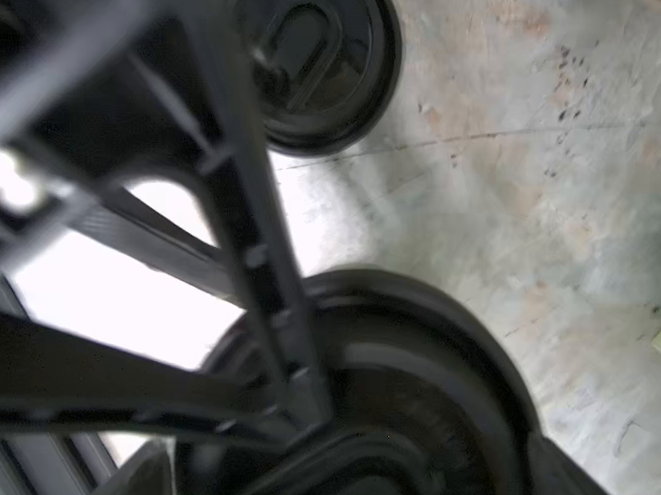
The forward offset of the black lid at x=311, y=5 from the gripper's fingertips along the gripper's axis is 136 mm.
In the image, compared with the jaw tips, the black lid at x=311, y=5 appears higher.
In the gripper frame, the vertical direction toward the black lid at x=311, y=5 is up.
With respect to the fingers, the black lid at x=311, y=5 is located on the left.
